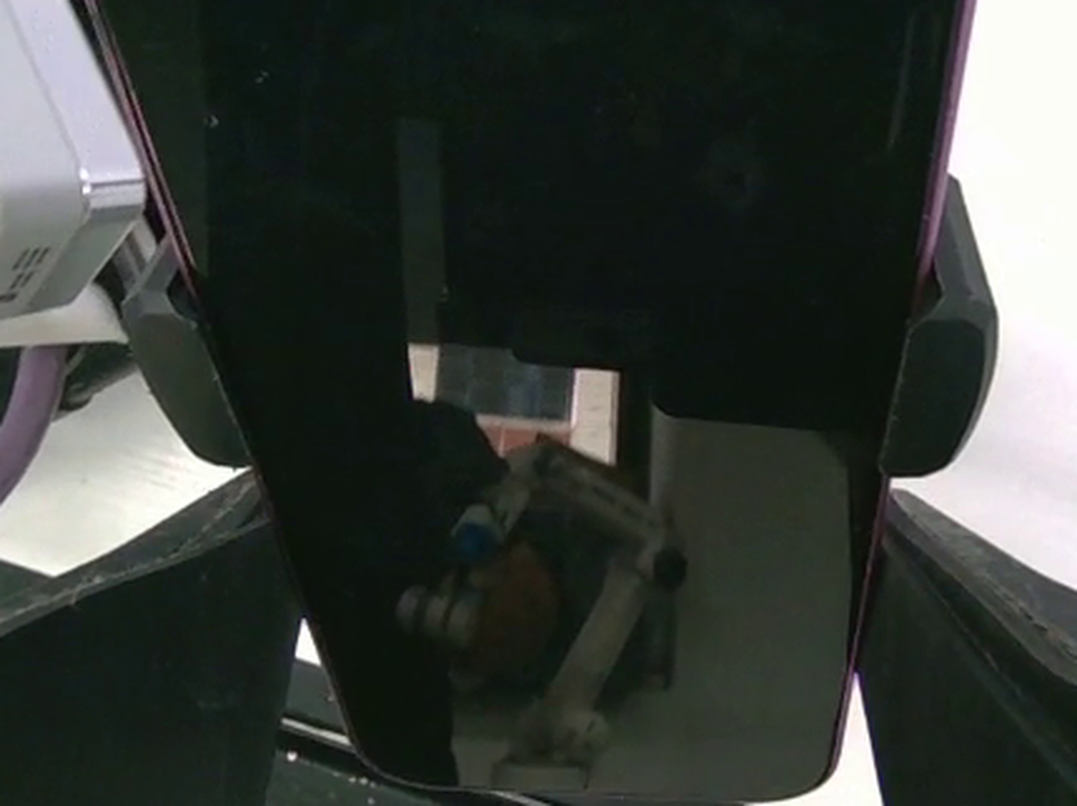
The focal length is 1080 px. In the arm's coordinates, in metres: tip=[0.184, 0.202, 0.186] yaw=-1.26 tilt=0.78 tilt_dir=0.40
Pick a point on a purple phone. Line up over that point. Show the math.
Purple phone: at (534, 13)
Where the gripper would land: (577, 492)
Gap right in the picture ≈ 0.003 m
Gap up in the picture ≈ 0.052 m
Picture right, in the arm's axes = (cos(yaw), sin(yaw)) = (cos(-1.26), sin(-1.26)) = (0.306, -0.952)
Picture up, in the arm's axes = (-sin(yaw), cos(yaw)) = (0.952, 0.306)
Move = gap right × picture right + gap up × picture up = 0.003 × (0.306, -0.952) + 0.052 × (0.952, 0.306) = (0.050, 0.013) m
New position = tip + move = (0.184, 0.202) + (0.050, 0.013) = (0.234, 0.215) m
Distance to move = √(0.050² + 0.013²) = 0.052 m
Lined up to begin with (within 0.02 m)? 0.052 ≥ 0.02, so no
